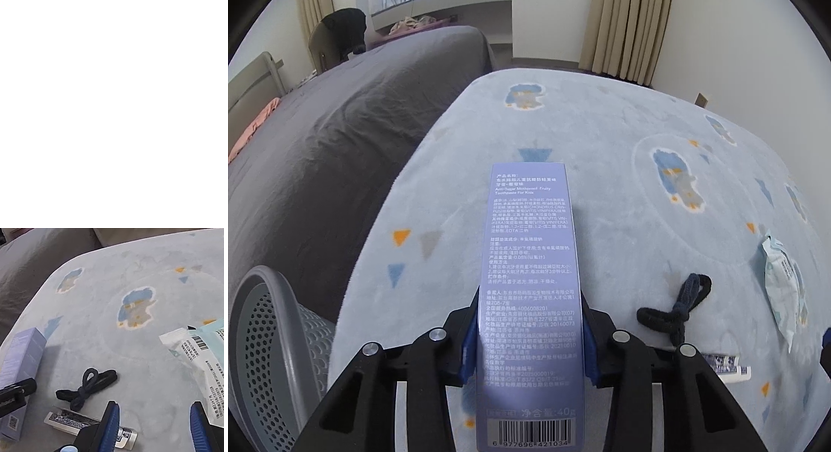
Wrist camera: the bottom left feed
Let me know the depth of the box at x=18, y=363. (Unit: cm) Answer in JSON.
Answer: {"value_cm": 27.0}
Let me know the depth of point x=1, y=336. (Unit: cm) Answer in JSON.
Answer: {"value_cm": 64.5}
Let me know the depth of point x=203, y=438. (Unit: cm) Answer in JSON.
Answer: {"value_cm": 8.0}
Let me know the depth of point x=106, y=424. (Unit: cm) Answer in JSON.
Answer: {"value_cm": 8.9}
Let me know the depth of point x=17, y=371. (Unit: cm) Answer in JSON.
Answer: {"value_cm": 26.1}
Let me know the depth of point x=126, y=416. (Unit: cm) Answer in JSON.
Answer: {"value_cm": 20.9}
